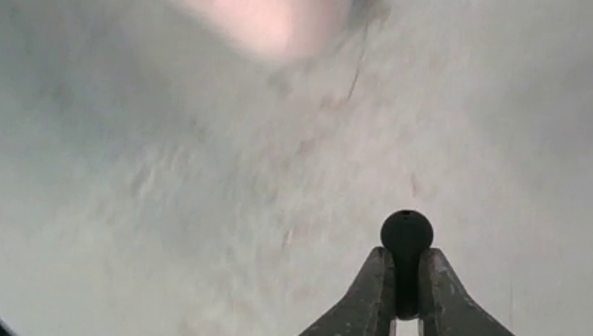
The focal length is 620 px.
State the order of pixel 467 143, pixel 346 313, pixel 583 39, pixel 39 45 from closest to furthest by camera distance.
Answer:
pixel 346 313 → pixel 583 39 → pixel 467 143 → pixel 39 45

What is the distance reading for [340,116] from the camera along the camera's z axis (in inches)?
7.58

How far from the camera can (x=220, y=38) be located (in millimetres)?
198

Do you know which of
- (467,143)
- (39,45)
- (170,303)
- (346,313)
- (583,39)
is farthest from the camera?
(170,303)

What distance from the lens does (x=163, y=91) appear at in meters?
0.22

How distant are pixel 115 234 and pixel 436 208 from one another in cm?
13.8

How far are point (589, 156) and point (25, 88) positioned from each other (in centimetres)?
19.9

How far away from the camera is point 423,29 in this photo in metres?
0.17

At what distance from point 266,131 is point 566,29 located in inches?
3.92

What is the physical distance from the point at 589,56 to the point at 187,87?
127 millimetres

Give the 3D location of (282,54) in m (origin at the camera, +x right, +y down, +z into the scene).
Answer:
(-0.003, -0.030, 0.167)

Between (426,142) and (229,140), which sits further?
(229,140)

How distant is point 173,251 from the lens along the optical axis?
0.843 feet

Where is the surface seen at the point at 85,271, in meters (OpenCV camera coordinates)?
(-0.089, 0.045, 0.288)

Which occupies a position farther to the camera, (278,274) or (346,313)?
(278,274)

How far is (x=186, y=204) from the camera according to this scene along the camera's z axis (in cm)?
24.0

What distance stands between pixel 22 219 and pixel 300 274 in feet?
0.43

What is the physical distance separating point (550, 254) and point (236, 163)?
0.357ft

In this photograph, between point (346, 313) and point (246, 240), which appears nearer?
point (346, 313)

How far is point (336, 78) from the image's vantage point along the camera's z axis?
187mm

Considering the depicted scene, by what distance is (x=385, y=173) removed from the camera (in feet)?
0.64

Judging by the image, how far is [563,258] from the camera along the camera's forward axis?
18.0 cm

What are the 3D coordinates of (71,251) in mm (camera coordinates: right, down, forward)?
(-94, 36, 285)
